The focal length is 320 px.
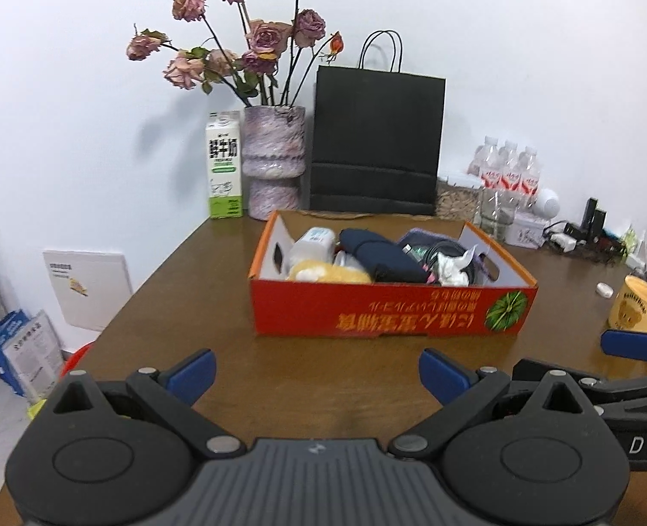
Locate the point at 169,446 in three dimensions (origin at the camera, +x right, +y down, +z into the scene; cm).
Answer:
(-3.2, 3.8, 5.3)

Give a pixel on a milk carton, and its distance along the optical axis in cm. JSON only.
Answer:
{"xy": [223, 165], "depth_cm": 63.4}

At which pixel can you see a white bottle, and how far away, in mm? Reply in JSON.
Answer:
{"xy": [314, 243], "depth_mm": 401}

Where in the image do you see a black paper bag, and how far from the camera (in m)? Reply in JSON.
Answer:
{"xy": [377, 144], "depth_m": 0.594}

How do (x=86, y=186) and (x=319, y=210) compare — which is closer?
(x=319, y=210)

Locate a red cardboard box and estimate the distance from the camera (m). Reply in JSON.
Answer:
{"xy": [389, 315], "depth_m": 0.322}

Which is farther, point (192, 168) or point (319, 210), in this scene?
point (192, 168)

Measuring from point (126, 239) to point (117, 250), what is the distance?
62mm

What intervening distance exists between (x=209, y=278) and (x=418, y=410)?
13.13 inches

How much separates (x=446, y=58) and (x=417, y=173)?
31.2cm

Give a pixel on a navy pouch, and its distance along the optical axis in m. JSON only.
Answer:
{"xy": [381, 255], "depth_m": 0.352}

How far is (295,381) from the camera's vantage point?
28.1cm

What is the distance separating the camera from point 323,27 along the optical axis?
443mm

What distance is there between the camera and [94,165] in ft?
2.385

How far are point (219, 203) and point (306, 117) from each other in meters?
0.272

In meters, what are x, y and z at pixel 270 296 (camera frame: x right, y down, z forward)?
(-0.051, 0.033, 0.308)

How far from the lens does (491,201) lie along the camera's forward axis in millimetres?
632

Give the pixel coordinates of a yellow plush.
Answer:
(329, 273)

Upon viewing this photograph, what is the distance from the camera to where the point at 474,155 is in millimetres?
691

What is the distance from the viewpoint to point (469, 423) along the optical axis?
0.218 feet

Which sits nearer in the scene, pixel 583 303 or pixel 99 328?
pixel 583 303

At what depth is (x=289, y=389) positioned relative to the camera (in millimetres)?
272

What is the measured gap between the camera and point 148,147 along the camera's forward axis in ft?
2.329
